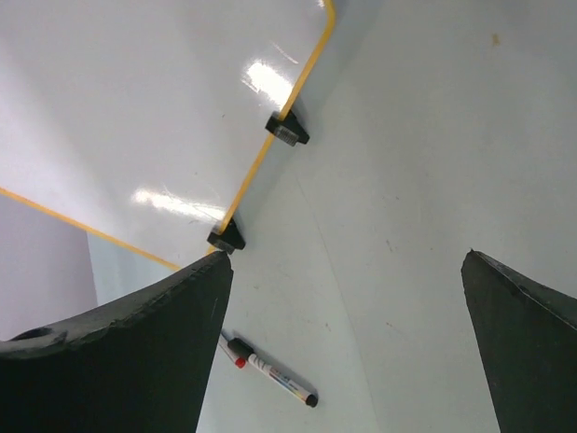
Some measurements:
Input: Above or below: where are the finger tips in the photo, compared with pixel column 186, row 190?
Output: below
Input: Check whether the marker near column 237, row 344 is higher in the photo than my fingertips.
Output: no
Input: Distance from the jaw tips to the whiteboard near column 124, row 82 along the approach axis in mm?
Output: 226
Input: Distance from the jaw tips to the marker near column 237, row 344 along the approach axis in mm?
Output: 90
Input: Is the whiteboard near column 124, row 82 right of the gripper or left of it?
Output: left
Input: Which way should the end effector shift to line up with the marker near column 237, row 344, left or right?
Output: left
